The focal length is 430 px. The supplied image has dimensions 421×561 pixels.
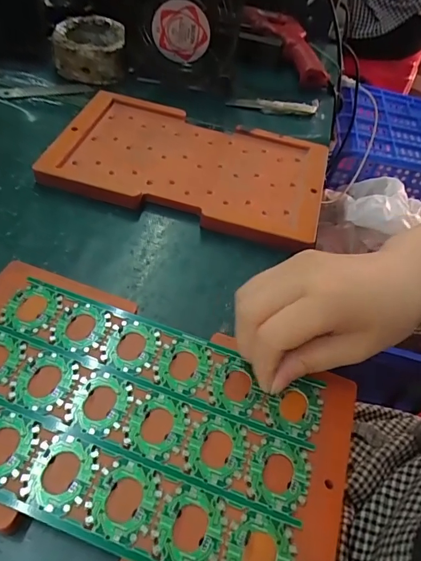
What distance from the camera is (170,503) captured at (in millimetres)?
209

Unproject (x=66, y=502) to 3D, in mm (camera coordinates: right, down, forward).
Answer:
(-69, 106, 204)

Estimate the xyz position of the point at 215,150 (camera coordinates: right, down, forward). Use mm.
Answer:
(5, -123, 406)

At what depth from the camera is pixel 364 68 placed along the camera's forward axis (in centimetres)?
126.0

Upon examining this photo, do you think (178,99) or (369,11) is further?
(369,11)

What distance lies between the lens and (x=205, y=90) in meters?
0.48

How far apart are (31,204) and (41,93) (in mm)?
166

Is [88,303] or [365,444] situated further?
[365,444]

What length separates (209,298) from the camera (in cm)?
31.0

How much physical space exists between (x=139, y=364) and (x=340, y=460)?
125 mm

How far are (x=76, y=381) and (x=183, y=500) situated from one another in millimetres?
87

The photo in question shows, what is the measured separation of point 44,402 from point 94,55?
14.61 inches

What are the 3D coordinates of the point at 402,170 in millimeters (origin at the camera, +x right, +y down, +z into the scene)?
(467, -268, 1041)

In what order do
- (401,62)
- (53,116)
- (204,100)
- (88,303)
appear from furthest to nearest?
(401,62) > (204,100) > (53,116) > (88,303)

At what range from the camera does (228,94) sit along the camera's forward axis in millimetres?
481

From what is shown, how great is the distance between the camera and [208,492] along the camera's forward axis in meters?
0.21

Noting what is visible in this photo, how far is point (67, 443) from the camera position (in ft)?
0.73

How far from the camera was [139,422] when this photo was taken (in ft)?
0.76

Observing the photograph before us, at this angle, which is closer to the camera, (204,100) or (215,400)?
(215,400)

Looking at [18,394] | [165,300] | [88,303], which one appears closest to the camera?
[18,394]

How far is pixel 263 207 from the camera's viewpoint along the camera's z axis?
14.29 inches

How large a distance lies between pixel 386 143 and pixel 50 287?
103.9cm

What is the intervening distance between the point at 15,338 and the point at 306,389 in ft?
0.58
